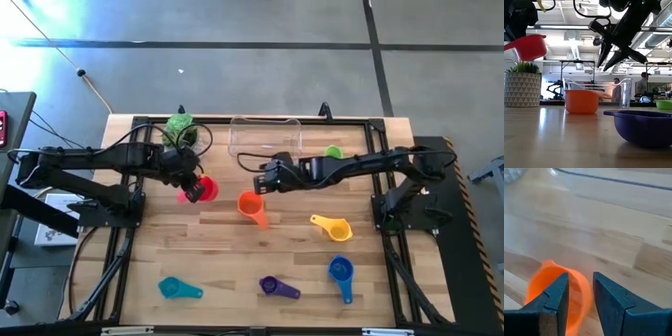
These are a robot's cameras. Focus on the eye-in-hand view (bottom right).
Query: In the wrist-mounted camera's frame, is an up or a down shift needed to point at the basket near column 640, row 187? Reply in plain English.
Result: Head up to aim at the basket near column 640, row 187.
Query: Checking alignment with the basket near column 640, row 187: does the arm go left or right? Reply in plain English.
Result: Easy: right.
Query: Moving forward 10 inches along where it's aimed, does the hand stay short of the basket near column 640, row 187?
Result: No
